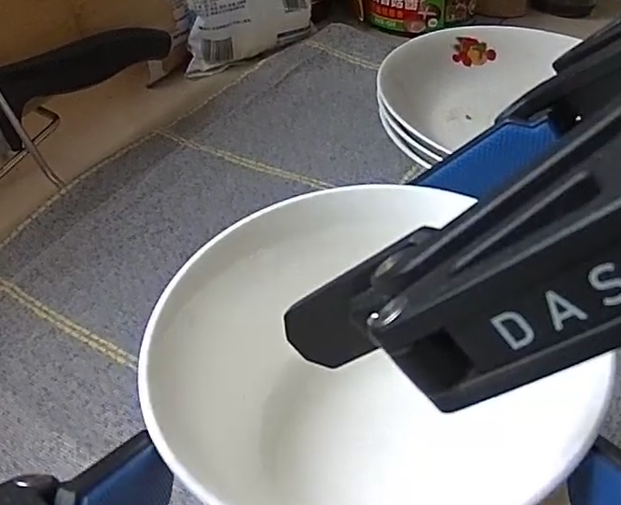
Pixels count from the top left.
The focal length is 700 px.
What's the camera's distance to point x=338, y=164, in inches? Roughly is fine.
16 inches
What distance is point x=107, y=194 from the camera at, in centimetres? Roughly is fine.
38 centimetres
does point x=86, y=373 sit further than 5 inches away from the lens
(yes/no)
yes
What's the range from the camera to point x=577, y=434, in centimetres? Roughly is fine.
13 centimetres
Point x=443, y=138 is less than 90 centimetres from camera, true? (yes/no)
yes
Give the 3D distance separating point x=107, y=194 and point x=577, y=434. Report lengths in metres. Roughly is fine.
0.32 metres
